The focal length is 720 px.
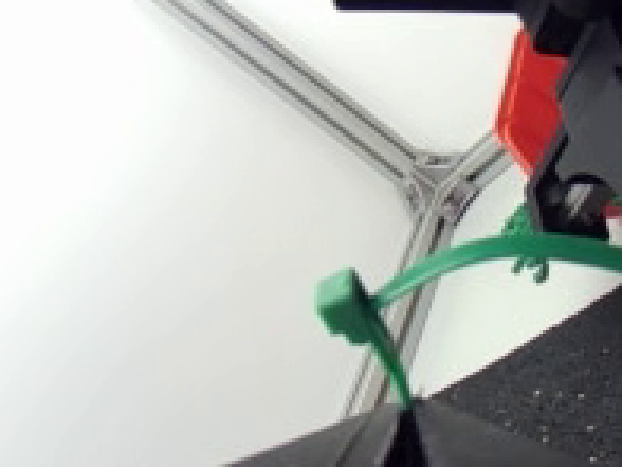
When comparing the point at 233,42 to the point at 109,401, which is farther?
the point at 233,42

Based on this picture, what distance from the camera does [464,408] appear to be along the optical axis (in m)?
0.54

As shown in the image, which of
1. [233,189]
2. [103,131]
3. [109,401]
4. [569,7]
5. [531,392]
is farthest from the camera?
[233,189]

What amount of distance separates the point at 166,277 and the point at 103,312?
79 millimetres

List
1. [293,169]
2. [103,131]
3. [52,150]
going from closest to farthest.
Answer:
[52,150], [103,131], [293,169]

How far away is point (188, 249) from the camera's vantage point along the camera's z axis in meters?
0.72

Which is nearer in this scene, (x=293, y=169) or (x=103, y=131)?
(x=103, y=131)

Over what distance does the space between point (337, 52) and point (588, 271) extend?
0.47m

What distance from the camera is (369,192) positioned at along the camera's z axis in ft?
2.96

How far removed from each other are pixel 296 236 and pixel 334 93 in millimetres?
209

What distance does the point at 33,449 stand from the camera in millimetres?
542

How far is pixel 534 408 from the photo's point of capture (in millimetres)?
454

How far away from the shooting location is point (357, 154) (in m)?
0.92

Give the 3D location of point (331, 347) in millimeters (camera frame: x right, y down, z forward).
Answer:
(21, 120, 749)

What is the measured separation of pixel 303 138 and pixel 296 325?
26.1 centimetres

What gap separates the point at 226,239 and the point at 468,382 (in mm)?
312

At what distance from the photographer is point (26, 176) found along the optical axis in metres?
0.67

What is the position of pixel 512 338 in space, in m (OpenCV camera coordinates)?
(0.165, 0.087, 0.571)

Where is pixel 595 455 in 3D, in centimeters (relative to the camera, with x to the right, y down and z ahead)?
(15.5, 12.5, 36.5)

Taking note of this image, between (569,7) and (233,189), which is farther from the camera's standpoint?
(233,189)

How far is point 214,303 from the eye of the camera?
70.5 cm

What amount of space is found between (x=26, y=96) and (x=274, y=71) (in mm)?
312

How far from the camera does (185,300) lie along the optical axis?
69.1 centimetres
